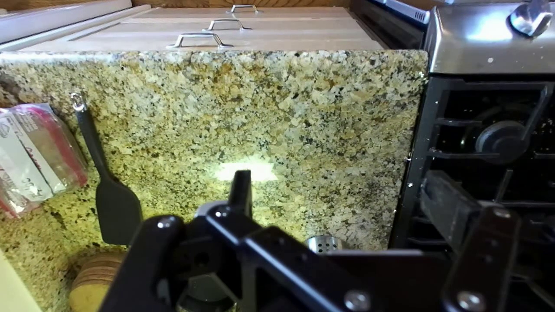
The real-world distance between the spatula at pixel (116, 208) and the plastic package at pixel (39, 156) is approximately 18.0 centimeters.
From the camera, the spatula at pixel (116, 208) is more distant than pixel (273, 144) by 9.0 centimeters.
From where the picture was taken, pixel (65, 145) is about 57.5 centimeters away.
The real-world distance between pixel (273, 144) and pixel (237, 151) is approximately 7.0 centimeters.
